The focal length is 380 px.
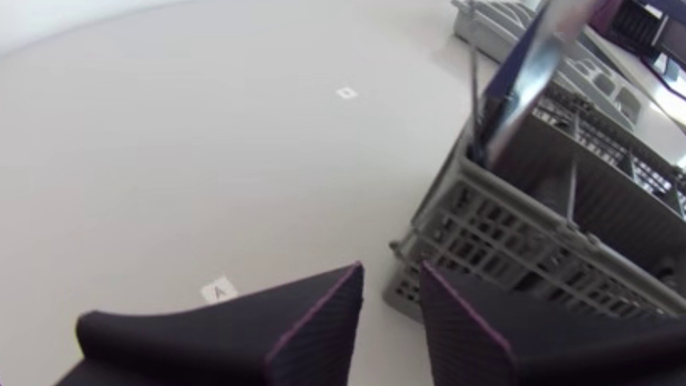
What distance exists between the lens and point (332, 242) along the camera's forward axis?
0.25 meters

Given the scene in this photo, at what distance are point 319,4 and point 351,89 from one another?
8.70 inches

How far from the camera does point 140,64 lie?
321 mm

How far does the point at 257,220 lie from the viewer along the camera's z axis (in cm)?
24.4

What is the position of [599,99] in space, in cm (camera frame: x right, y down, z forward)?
(39.2, -14.1, 47.6)

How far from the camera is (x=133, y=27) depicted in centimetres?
36.2

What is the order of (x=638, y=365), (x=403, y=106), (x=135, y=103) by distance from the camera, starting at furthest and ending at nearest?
(x=403, y=106) → (x=135, y=103) → (x=638, y=365)

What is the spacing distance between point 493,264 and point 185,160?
0.21m

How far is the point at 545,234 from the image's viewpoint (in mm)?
151

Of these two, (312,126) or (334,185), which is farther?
(312,126)

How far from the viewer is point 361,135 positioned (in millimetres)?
326

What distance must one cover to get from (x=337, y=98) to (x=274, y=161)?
0.11 m

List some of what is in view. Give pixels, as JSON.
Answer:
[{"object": "basket", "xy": [591, 217]}]

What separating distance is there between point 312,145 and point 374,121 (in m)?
0.07

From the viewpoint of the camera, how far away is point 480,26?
50.6 cm

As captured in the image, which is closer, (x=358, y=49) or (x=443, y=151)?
(x=443, y=151)

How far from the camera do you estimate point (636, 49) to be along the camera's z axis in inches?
41.86

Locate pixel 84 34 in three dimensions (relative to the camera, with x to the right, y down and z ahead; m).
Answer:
(-0.303, -0.172, 0.335)
